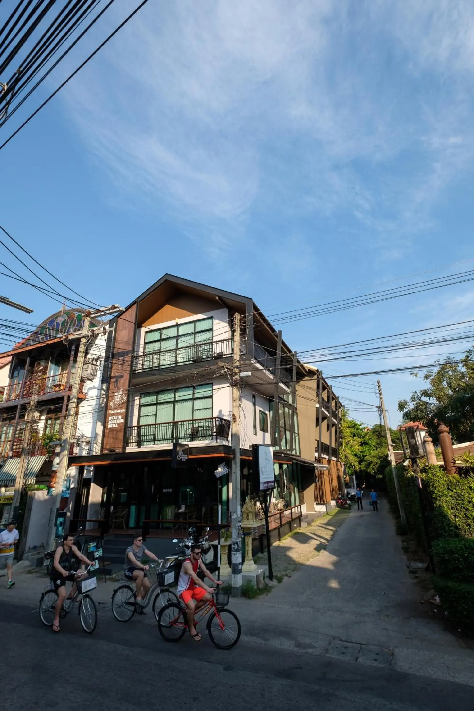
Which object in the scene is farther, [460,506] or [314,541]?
[314,541]

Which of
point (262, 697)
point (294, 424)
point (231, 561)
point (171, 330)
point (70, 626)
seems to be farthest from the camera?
point (294, 424)

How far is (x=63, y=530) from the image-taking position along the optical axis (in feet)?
47.2

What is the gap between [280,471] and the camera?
21641mm

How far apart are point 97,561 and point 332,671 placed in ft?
33.2

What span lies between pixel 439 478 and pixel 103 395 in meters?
16.2

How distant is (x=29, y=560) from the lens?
14.6 m

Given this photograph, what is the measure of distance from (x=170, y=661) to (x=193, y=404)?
39.1 feet

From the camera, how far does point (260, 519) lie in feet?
48.3

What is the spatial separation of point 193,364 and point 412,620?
1266cm

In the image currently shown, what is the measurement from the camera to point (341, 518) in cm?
2475

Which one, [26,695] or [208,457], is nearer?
[26,695]

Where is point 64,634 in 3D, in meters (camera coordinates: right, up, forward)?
(-3.32, -5.37, 7.05)

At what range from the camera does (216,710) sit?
4.41 metres

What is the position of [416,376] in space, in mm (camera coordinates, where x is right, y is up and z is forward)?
(12780, -1510, 26125)

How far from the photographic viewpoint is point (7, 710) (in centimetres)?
441

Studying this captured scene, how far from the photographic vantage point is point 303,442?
26.5m

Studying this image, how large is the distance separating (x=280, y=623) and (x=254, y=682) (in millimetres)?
2736

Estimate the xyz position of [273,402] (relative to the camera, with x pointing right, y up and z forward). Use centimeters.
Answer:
(216, -278, 2191)

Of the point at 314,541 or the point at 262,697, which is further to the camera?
the point at 314,541

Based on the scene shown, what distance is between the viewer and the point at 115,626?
299 inches

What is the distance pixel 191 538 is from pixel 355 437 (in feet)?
149

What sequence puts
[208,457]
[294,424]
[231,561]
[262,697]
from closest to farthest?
1. [262,697]
2. [231,561]
3. [208,457]
4. [294,424]
